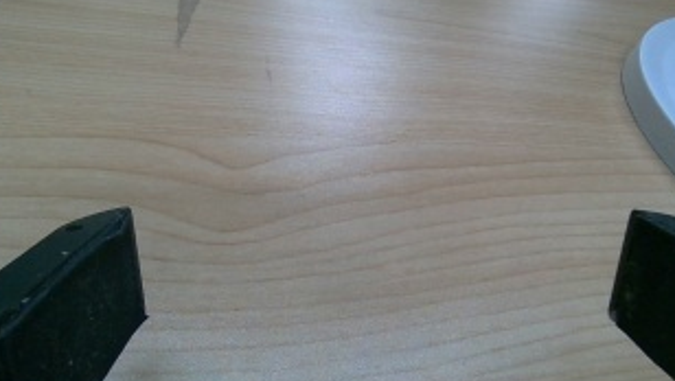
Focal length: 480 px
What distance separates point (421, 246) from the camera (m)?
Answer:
0.145 meters.
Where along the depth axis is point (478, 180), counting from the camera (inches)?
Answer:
6.6 inches.
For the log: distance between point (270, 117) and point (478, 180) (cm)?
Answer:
7.7 centimeters.
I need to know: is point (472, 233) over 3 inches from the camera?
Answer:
Yes.
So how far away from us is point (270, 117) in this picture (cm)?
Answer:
17.1 centimeters.
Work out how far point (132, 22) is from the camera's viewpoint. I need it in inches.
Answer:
7.6 inches.
